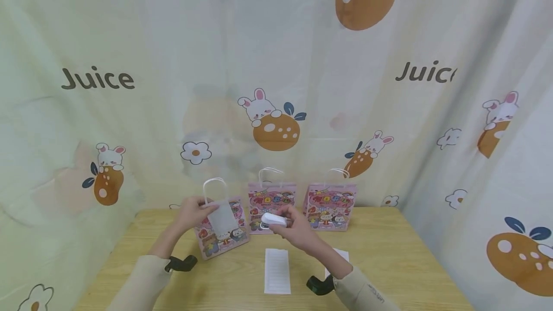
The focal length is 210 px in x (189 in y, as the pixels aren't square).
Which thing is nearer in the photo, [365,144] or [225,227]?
[225,227]

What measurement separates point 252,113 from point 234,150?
0.487 feet

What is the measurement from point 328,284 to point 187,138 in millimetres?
526

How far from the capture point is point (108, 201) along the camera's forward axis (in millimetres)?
632

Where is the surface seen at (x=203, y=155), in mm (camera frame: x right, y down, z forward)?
(-198, -1, 658)

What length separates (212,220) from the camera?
2.002ft

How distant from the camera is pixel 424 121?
662 millimetres

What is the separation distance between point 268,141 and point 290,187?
0.169 metres

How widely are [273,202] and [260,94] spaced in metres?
0.366

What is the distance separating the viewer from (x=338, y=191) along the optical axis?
0.654 meters

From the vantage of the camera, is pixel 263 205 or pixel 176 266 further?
pixel 263 205

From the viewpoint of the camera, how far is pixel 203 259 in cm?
64.1

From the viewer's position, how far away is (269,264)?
2.062ft

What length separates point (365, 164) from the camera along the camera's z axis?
755 millimetres

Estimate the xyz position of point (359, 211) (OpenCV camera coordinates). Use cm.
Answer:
(36.8, 24.9, 85.4)

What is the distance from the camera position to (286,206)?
0.502 meters

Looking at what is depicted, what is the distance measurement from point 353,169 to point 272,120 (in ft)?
1.224

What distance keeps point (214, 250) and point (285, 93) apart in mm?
547

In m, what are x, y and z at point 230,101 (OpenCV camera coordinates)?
(-0.095, -0.157, 0.551)

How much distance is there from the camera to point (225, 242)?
25.96 inches

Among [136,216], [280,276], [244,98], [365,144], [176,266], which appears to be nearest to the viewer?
[176,266]

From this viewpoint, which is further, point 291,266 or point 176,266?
point 291,266

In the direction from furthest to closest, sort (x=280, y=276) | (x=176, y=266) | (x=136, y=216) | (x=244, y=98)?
1. (x=136, y=216)
2. (x=280, y=276)
3. (x=244, y=98)
4. (x=176, y=266)
